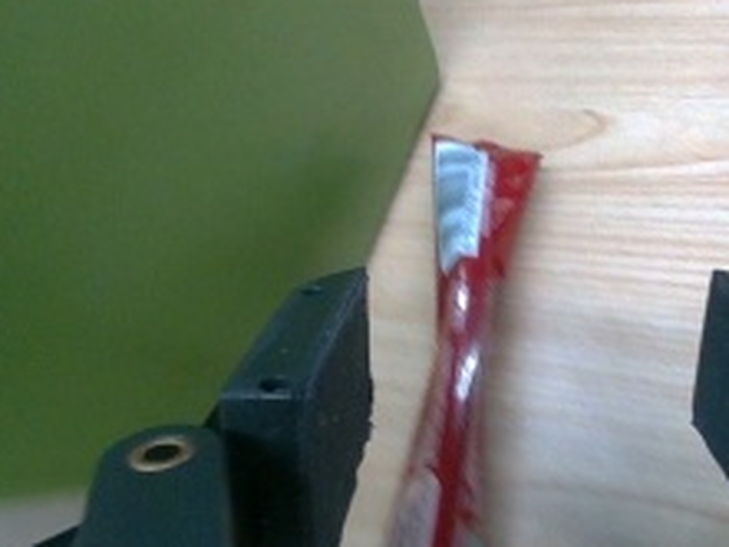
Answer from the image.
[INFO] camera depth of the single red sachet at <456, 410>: 129 mm.
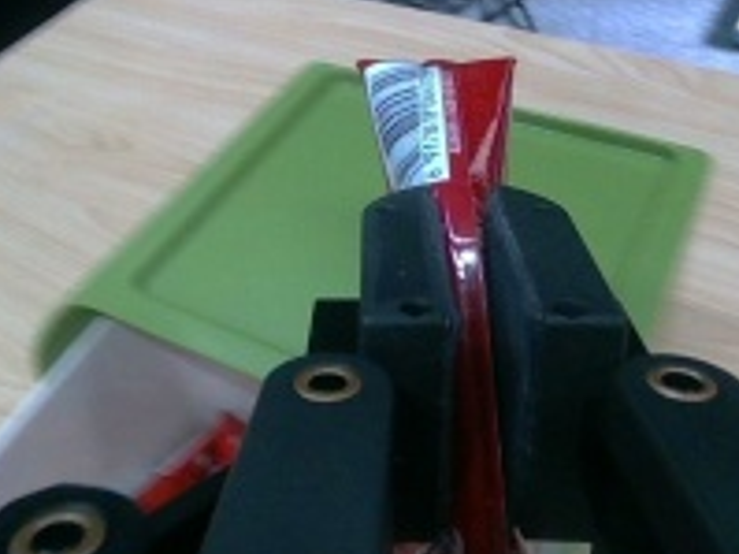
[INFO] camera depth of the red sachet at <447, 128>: 124 mm.
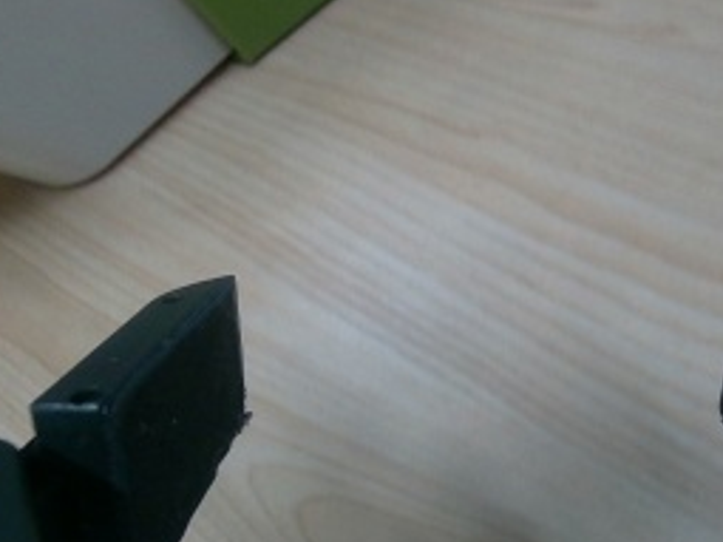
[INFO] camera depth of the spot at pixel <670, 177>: 189 mm.
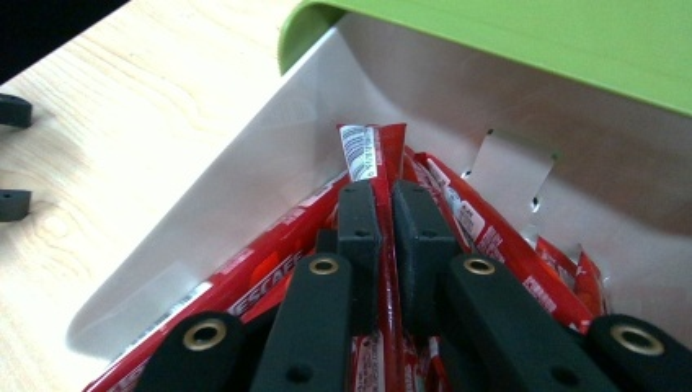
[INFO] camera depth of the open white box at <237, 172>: 104 mm.
